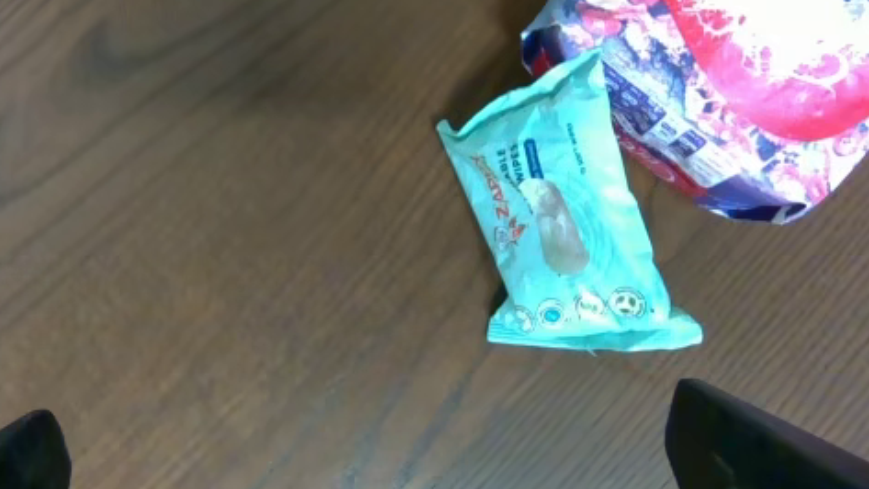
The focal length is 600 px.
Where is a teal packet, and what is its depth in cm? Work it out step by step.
Position in the image: (531, 151)
Endpoints: (506, 94), (599, 348)
Size in the image = sqrt((599 - 506)^2 + (348 - 94)^2) = 270 px
Actual size: about 11.7 cm
Distance from the camera = focal length * actual size / size in the image = 600 * 11.7 / 270 = 26.0 cm
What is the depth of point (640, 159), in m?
0.273
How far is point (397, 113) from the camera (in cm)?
30.1
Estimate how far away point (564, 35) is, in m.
0.242
